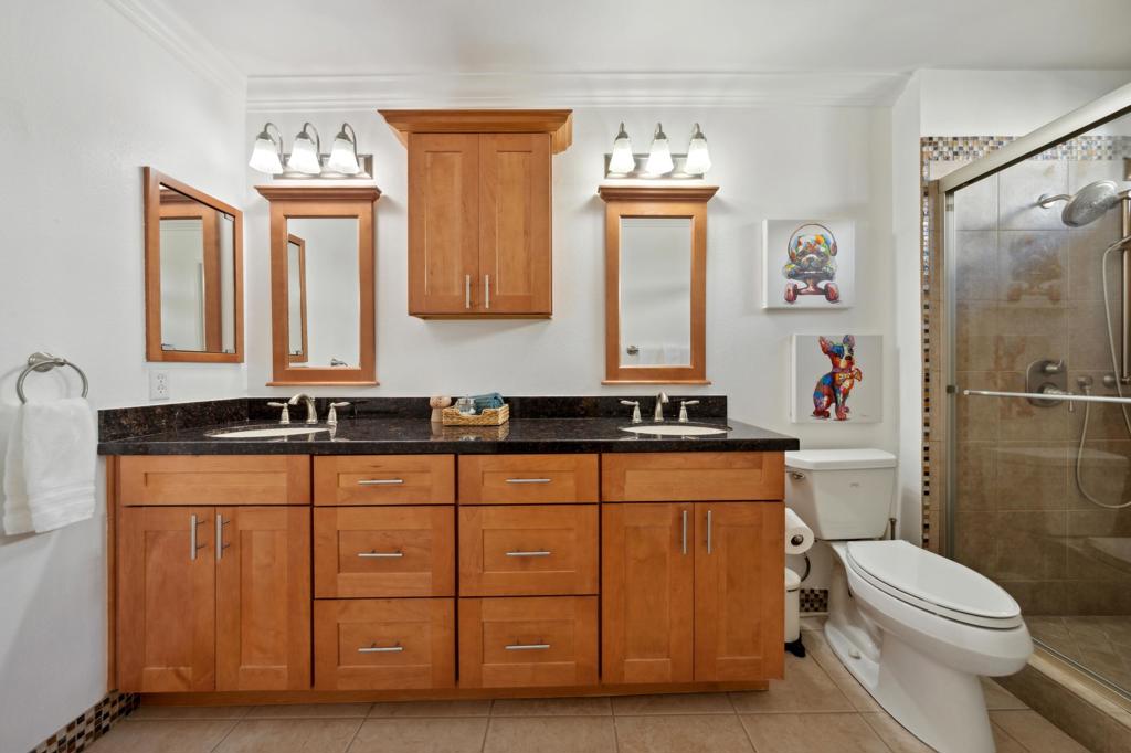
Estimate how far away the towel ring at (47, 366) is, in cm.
108.6
